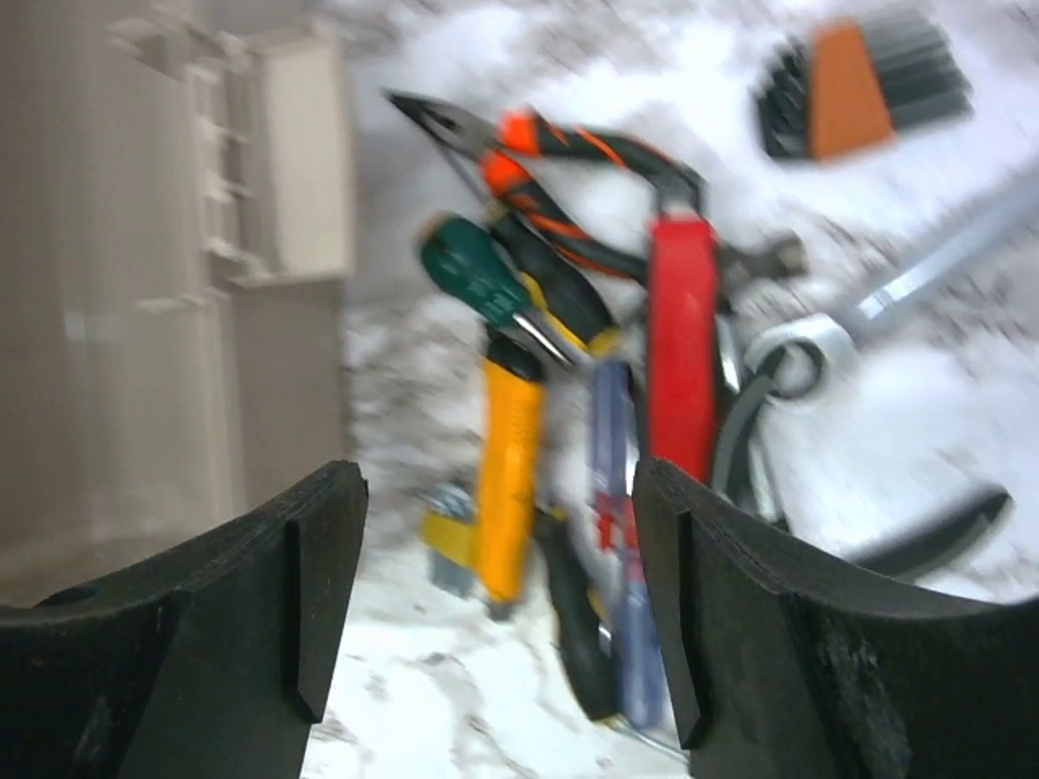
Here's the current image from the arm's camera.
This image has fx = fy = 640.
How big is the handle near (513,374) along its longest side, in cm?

around 12.7 cm

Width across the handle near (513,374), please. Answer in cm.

Roughly 2.5 cm.

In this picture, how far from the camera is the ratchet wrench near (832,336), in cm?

Estimated at 26.6 cm.

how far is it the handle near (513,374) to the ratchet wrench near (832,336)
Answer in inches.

About 5.4 in, straight-line.

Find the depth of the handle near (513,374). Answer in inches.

11.3 in.

